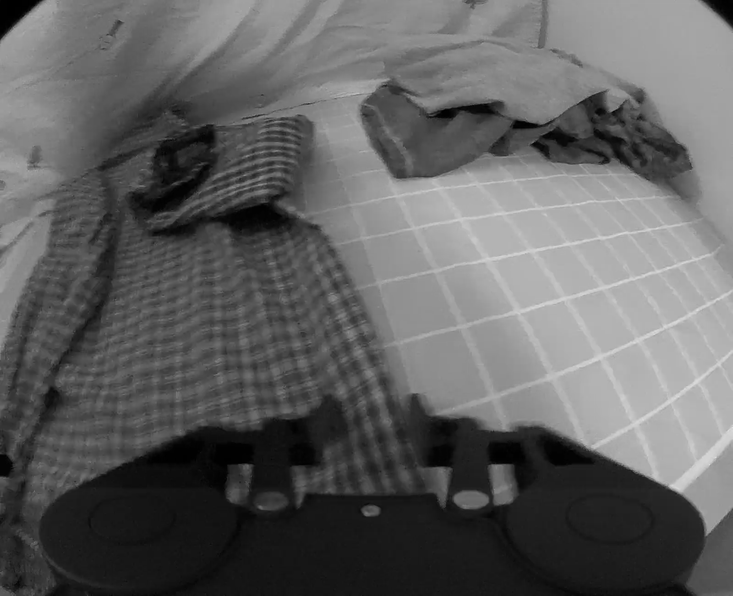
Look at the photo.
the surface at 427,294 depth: 21.6 cm
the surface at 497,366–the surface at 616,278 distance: 12.9 cm
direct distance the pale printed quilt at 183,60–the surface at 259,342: 47.6 cm
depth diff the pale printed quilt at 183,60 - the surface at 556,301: 13.8 cm
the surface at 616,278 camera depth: 20.9 cm
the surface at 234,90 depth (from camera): 42.0 cm
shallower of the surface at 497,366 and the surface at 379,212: The surface at 497,366
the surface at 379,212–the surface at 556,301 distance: 15.4 cm
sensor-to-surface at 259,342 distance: 19.6 cm
